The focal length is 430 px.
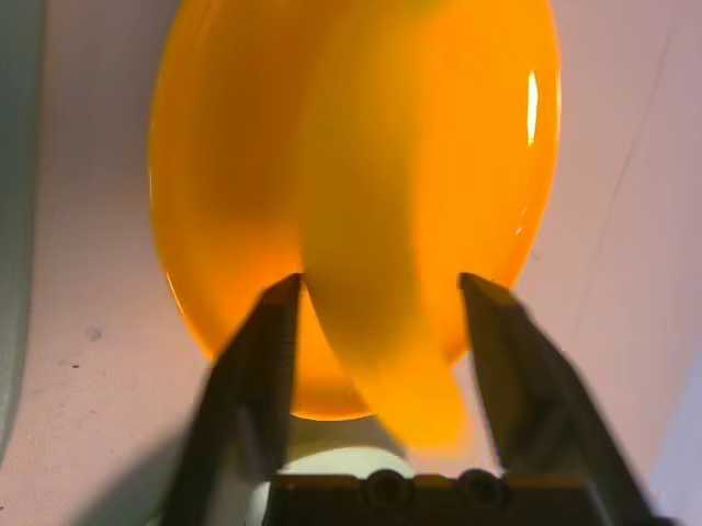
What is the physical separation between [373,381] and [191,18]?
0.375 feet

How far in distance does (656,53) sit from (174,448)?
36.7 centimetres

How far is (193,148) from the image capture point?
0.12 m

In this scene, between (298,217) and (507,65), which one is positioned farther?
(507,65)

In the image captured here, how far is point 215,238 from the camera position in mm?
126

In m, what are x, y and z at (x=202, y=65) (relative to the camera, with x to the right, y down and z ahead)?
(-0.037, -0.051, 0.112)

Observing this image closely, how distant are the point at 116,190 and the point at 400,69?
0.10 meters

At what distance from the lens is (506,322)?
9.9 cm

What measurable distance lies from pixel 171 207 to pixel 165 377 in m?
0.06

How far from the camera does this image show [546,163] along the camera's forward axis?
226 mm

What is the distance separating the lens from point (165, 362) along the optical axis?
0.14m

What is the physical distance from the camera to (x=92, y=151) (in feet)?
0.37

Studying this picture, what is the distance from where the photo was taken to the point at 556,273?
0.29 meters

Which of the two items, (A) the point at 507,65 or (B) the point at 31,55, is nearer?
(B) the point at 31,55

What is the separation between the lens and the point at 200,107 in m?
0.11

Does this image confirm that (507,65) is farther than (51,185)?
Yes

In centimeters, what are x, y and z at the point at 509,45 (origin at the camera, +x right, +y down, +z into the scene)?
(7.1, -9.4, 18.5)

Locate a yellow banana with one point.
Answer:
(378, 218)
